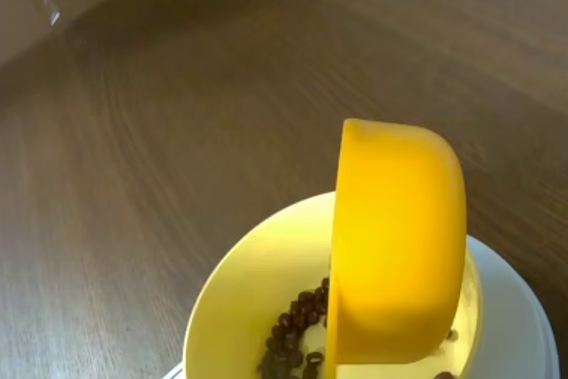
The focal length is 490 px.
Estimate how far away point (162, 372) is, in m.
0.301
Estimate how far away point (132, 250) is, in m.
0.379
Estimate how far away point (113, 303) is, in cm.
35.3
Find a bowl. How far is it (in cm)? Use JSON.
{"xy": [275, 265], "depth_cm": 23.0}
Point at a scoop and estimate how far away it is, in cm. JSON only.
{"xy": [397, 250], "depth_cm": 10.1}
